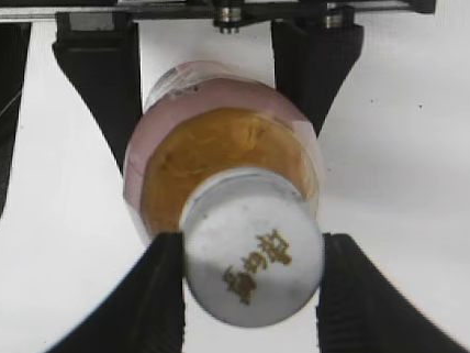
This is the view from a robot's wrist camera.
Tell me if the tool tip is pointed at the bottle shoulder at <225, 156> with no more than 50 millimetres of miss. yep
How far off is the cap at <252, 265> from the hand's fingertips, in millimetres? 18 millimetres
How much farther forward along the tool axis is the bottle shoulder at <225, 156> than the fingertips, in millimetres? 24 millimetres
